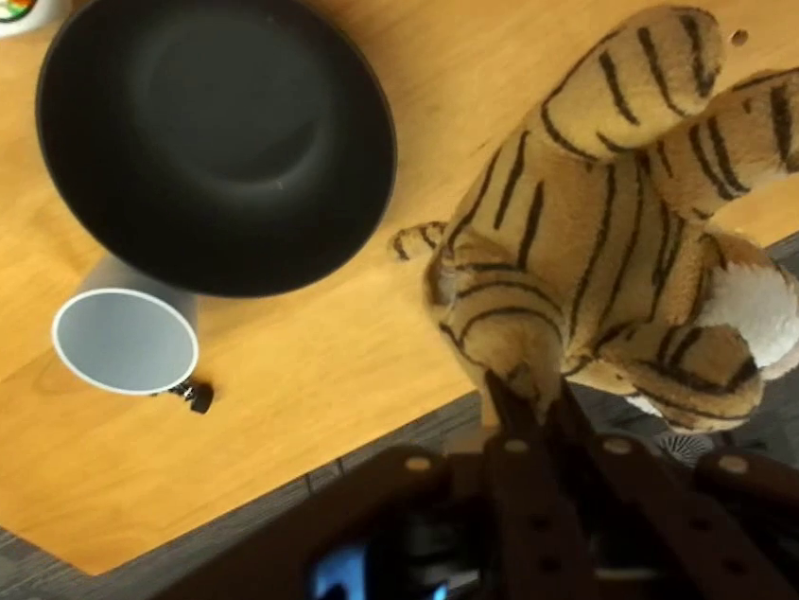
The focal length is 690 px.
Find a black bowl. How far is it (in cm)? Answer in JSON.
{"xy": [215, 152], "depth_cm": 40.5}
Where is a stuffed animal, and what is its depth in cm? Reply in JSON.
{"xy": [598, 236], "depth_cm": 16.8}
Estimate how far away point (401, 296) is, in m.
0.49
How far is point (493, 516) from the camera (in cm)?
10.1
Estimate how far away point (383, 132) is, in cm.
34.9
